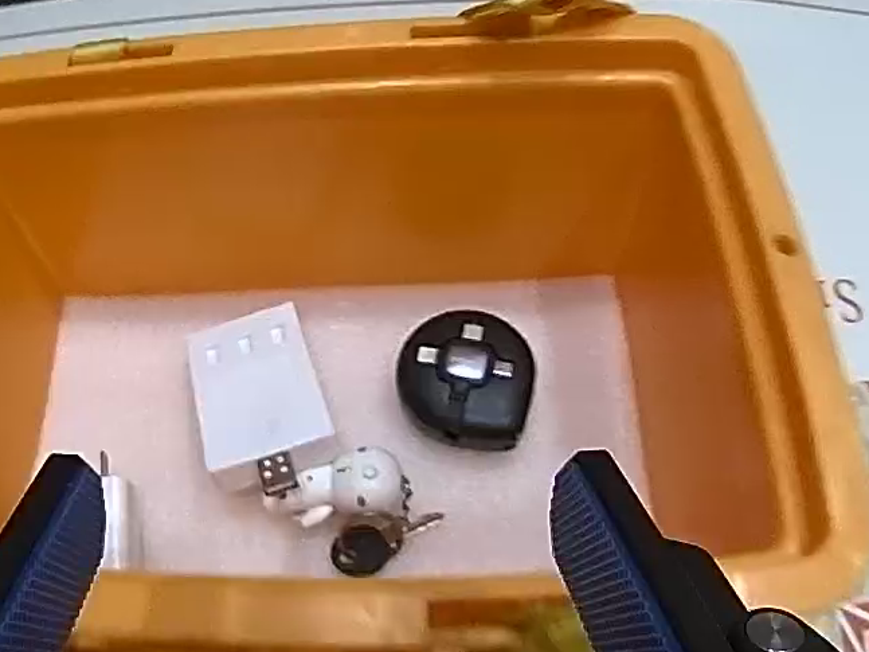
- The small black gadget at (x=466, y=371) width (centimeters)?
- 5.2 cm
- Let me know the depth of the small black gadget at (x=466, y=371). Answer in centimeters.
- 30.8 cm
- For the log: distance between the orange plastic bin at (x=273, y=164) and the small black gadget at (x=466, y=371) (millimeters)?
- 106 mm
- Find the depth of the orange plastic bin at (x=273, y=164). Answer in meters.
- 0.301 m
